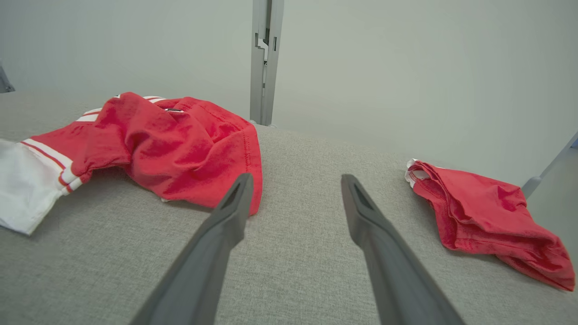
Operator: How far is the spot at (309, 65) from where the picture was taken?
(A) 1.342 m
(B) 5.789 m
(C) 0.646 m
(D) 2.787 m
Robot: C
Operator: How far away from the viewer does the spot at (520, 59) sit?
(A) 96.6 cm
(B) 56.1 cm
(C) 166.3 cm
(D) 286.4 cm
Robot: B
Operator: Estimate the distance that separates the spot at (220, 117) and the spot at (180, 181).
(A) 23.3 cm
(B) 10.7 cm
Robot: B
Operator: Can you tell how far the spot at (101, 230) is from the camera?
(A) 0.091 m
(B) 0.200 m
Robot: B
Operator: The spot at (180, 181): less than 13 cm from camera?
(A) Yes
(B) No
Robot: B
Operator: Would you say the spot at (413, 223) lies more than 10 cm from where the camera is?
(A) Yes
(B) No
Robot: A
